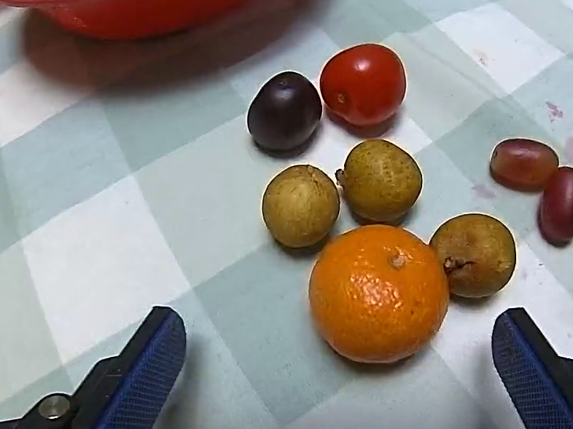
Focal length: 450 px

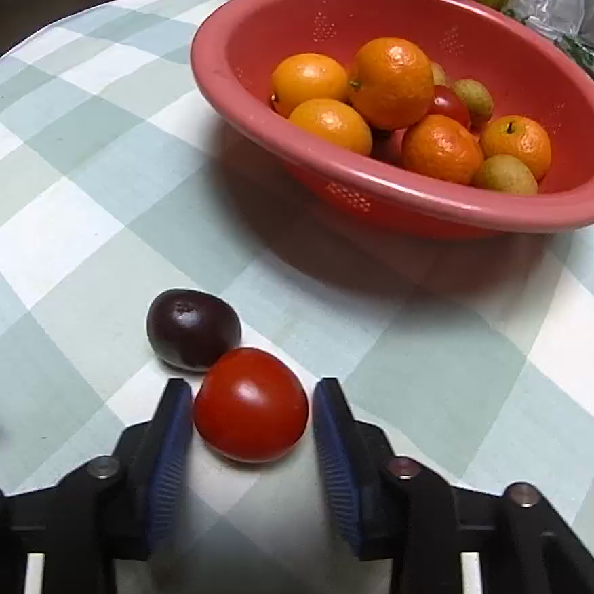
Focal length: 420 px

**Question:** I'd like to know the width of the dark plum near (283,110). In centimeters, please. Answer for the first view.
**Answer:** 3.0

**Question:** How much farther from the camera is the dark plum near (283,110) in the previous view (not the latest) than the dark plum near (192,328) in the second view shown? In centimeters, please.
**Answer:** 3.5

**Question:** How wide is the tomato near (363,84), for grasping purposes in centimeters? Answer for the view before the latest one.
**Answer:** 3.3

